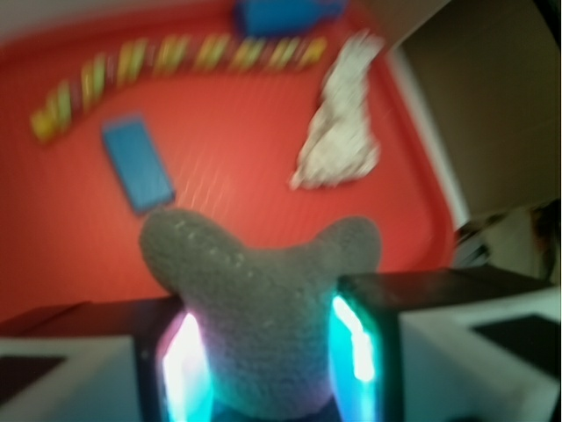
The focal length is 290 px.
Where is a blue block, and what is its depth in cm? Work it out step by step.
Location: (136, 163)
Opposite edges: (116, 173), (158, 154)
Size in pixels = sqrt((158 - 116)**2 + (173 - 154)**2) = 46 px
Physical size ~ 2.8 cm
Depth = focal length * physical size / size in pixels = 290 * 2.8 / 46 = 17.7 cm
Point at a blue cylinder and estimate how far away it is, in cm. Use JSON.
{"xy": [281, 15], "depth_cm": 21.4}
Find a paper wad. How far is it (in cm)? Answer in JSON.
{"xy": [342, 124], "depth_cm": 22.4}
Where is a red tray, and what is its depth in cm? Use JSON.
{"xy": [237, 201], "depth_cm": 21.1}
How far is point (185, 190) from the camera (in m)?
0.199
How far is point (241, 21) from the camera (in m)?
0.211
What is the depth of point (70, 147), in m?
0.177
